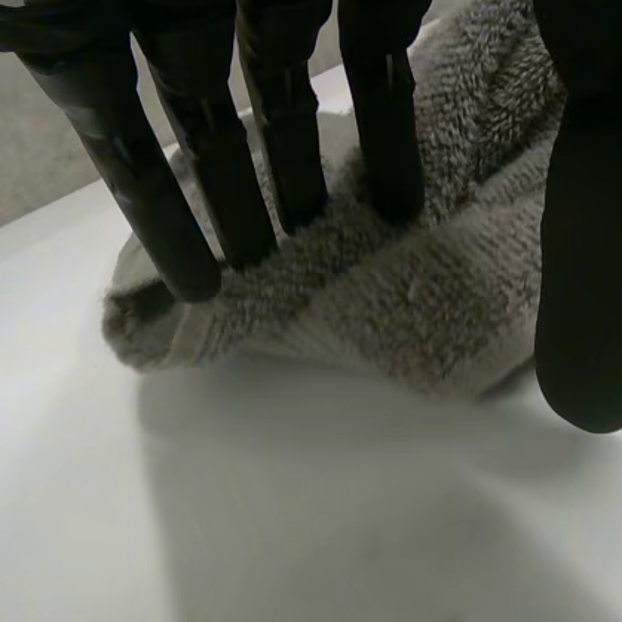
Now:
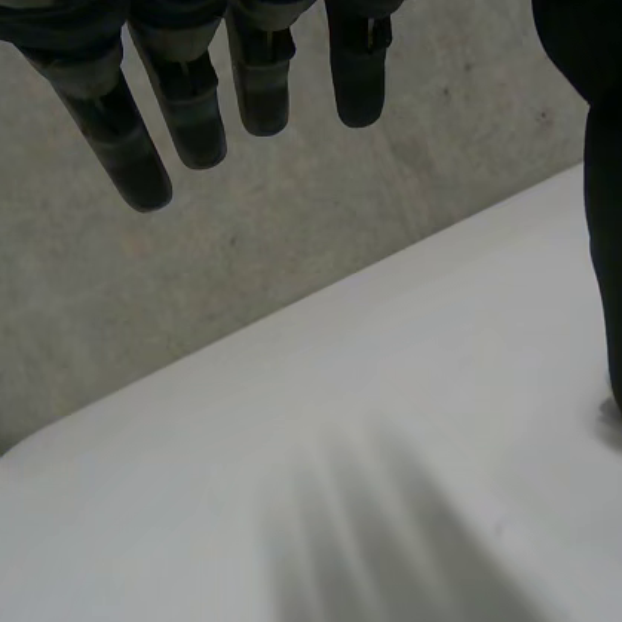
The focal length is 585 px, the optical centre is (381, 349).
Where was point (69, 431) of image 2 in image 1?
out of view
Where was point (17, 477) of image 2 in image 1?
out of view
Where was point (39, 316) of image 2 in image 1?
out of view
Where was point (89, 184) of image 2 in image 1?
out of view
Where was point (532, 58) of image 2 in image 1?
out of view
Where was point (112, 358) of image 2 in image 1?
out of view
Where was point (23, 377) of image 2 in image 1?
out of view
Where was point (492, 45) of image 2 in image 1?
out of view
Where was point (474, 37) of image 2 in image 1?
out of view
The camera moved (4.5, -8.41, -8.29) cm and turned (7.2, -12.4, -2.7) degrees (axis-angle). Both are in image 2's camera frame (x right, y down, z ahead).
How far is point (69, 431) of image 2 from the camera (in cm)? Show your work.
In image 1: out of view, so can't triangulate
Estimated depth ~ 64.5 cm
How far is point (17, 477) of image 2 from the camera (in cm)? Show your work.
In image 1: out of view, so can't triangulate
Estimated depth ~ 59.0 cm
